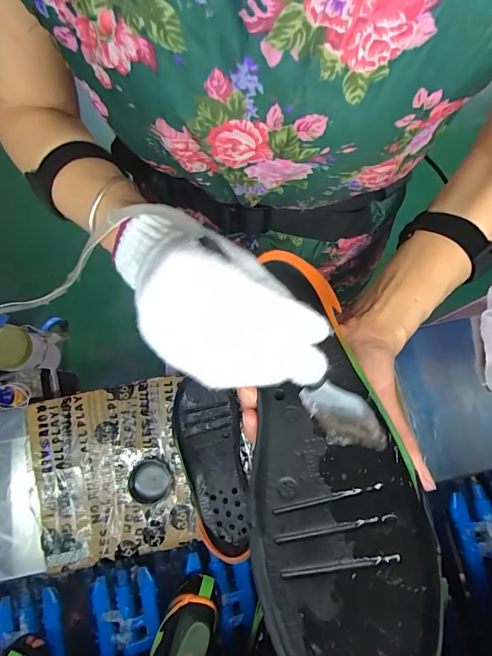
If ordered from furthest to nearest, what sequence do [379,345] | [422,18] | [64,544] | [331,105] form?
1. [64,544]
2. [379,345]
3. [331,105]
4. [422,18]

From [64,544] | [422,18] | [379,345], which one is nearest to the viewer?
[422,18]

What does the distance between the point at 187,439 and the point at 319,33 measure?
49.7cm

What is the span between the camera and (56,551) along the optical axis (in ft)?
1.75

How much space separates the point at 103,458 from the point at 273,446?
415 millimetres

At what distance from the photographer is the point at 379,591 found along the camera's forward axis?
19.3 cm

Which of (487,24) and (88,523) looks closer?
(487,24)

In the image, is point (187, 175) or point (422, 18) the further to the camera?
point (187, 175)

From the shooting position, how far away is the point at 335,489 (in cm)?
22.9

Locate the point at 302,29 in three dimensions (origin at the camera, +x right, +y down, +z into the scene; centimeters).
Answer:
(2.4, -13.0, 16.3)

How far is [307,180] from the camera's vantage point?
259 mm

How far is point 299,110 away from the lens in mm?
193

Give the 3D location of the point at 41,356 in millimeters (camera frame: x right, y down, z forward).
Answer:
(-378, 53, 695)

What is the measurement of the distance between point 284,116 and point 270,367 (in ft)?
0.45

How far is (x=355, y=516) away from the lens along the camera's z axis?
0.718ft

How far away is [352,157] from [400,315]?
0.13 m

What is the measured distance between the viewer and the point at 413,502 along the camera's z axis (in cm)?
21.7

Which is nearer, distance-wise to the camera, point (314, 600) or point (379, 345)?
point (314, 600)

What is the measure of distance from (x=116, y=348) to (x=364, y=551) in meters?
1.31

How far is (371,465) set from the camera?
0.23m

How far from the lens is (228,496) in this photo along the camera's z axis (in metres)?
0.53

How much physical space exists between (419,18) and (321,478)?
23.8 cm

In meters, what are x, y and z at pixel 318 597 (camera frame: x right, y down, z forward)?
(0.037, 0.137, 0.191)
